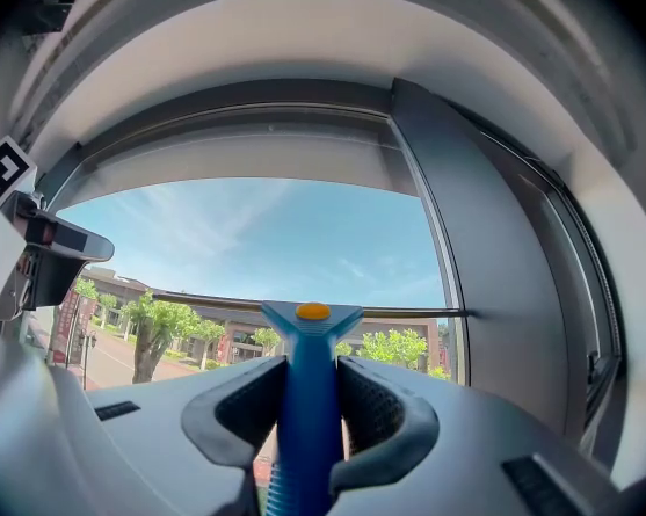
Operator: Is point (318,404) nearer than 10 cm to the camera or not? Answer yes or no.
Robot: yes
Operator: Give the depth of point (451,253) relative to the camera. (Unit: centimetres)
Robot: 21.4 cm
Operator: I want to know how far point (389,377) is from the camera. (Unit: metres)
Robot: 0.066 m
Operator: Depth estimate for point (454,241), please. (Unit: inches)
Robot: 8.4 in
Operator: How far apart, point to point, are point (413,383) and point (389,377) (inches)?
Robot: 0.4 in
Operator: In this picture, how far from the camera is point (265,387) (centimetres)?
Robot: 6.8 cm
